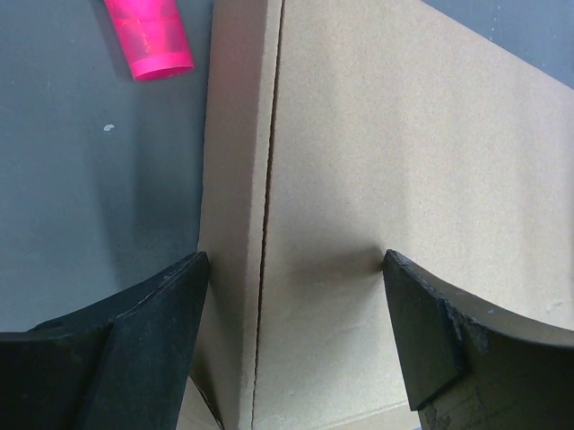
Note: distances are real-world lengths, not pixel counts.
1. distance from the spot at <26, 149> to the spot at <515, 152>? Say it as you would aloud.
Twenty-four centimetres.
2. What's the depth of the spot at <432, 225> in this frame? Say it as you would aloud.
Seventeen centimetres.
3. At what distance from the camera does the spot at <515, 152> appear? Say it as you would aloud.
Twenty centimetres.
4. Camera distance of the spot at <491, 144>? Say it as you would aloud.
Nineteen centimetres.
